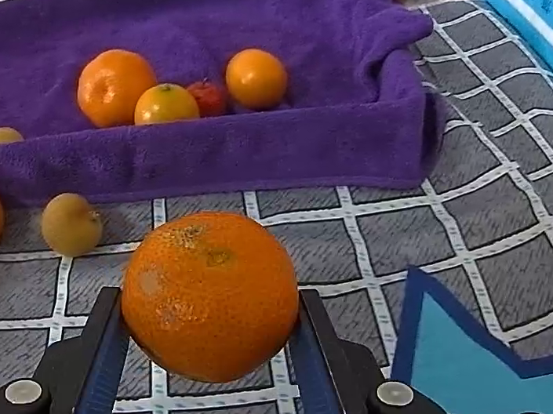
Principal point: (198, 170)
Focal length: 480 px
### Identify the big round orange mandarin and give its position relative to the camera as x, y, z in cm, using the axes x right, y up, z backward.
0.0, -2.5, -9.8

